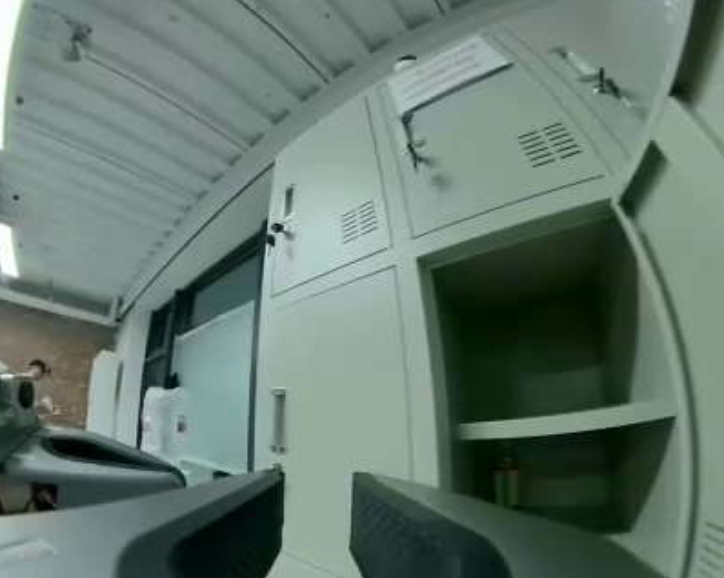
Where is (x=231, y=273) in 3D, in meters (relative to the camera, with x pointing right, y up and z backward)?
(-1.184, 0.172, -2.363)

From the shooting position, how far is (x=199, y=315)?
2535 millimetres

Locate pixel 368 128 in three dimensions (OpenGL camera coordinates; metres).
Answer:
(0.019, 0.314, -0.517)

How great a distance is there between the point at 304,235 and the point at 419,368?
329 mm

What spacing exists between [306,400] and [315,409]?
0.91 inches

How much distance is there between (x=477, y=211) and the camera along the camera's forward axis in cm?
33.5

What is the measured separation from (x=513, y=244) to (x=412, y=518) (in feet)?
1.11

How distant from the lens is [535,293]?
1.670 feet

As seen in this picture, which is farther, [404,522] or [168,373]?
[168,373]

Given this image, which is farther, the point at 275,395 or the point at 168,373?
the point at 168,373

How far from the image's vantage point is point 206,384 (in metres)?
1.93

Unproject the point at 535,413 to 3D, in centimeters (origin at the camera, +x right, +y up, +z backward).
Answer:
(39.3, -25.6, -52.7)

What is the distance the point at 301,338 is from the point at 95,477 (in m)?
0.35

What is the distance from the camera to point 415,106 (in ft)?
1.51

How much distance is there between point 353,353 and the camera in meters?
0.36

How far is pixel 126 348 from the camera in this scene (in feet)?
9.13

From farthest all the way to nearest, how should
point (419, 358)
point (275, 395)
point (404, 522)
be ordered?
point (275, 395) > point (419, 358) > point (404, 522)

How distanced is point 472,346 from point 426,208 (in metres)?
0.41

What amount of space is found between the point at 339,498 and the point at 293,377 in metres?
0.19

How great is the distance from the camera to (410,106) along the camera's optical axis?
1.533ft

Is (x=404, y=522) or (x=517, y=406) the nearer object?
(x=404, y=522)

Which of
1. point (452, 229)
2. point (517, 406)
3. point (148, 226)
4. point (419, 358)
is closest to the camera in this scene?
point (419, 358)

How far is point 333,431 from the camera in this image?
0.33 m
